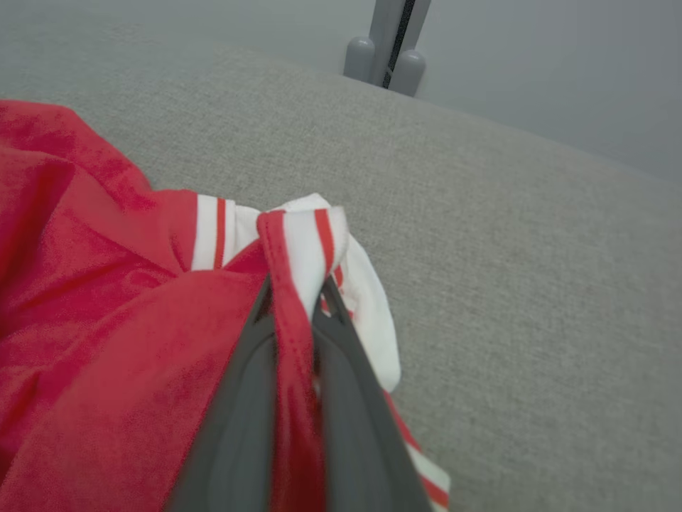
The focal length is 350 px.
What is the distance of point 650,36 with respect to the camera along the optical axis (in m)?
0.37

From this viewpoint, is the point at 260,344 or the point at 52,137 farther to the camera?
the point at 52,137

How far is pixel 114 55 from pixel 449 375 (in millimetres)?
276

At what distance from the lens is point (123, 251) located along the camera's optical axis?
0.12 meters

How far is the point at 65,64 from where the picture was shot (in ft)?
0.66

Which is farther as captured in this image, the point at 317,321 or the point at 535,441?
the point at 535,441

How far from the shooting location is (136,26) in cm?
24.3

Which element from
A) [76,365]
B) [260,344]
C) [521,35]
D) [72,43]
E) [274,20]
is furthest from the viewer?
[274,20]

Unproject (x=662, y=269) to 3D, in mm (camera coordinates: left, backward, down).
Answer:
(-165, -190, 7)

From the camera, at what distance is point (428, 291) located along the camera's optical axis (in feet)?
0.51

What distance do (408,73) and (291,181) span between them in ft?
1.27

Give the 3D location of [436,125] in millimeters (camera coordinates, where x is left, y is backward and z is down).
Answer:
(-61, -229, -84)

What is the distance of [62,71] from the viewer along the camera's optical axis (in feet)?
0.64

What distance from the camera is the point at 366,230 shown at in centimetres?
16.5

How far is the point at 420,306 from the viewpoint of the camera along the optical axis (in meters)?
0.15

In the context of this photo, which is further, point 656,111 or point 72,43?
point 656,111

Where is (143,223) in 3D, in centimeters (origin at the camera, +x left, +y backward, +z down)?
(7.8, -12.9, -1.3)

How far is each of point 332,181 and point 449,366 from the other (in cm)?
10.1

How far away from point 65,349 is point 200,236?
0.194 feet

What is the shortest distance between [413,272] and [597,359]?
8.4 cm

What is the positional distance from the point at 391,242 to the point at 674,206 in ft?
0.64

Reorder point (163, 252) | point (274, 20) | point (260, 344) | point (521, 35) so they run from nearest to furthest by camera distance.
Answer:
point (260, 344) → point (163, 252) → point (521, 35) → point (274, 20)

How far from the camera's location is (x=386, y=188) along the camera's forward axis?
0.601 ft
